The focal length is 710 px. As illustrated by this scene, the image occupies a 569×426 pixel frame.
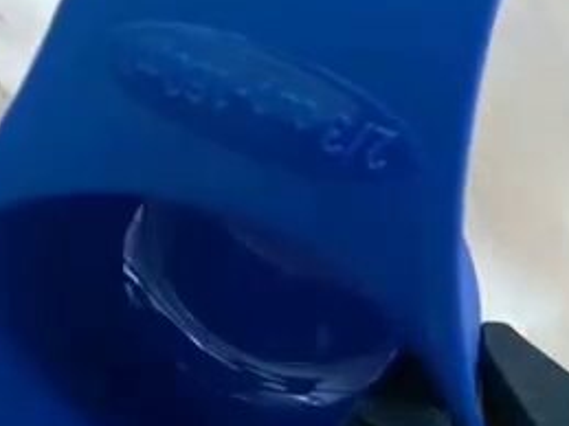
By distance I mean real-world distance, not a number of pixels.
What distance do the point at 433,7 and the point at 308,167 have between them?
0.022 metres

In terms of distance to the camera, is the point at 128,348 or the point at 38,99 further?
the point at 128,348

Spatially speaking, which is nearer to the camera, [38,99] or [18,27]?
[38,99]

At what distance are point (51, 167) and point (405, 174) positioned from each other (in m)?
0.040

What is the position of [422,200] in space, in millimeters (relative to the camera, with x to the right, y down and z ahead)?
(15, -1, 78)

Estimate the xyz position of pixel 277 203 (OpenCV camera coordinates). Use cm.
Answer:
(0.0, -0.1, 8.1)

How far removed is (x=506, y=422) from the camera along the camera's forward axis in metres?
0.076

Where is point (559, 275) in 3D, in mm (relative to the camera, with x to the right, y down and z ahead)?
(72, 17, 179)

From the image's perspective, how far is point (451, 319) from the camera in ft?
0.262

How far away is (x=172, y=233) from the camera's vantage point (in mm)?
125

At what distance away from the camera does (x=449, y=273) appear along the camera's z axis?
7.9cm

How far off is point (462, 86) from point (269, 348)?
0.067 meters

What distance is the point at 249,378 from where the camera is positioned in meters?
0.127

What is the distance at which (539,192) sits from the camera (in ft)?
0.579

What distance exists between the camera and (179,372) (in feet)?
0.419

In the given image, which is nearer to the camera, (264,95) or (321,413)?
(264,95)

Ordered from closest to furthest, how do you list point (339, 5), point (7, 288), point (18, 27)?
point (339, 5) < point (7, 288) < point (18, 27)

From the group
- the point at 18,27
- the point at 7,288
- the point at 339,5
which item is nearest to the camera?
the point at 339,5

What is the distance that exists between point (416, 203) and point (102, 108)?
36mm

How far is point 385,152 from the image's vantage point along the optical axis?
78 millimetres

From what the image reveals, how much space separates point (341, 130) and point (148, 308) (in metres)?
0.063

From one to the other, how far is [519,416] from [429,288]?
17 millimetres

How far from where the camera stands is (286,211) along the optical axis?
8.1 cm
